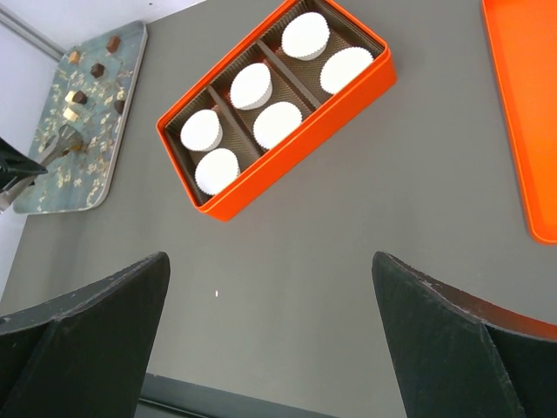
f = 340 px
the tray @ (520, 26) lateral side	right
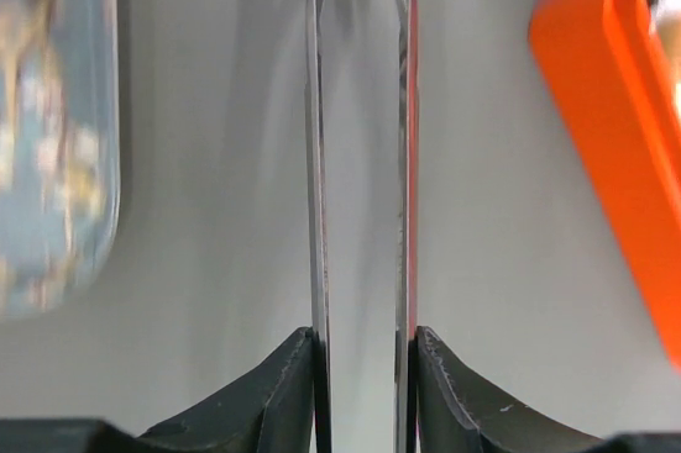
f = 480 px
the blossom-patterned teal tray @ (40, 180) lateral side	left
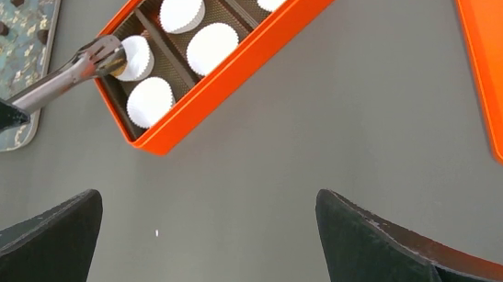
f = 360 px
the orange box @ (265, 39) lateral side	right
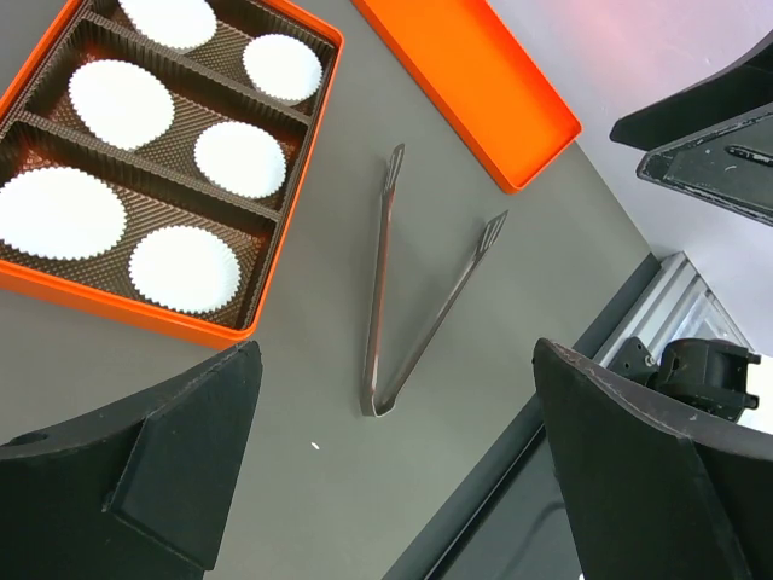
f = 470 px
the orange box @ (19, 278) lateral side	left
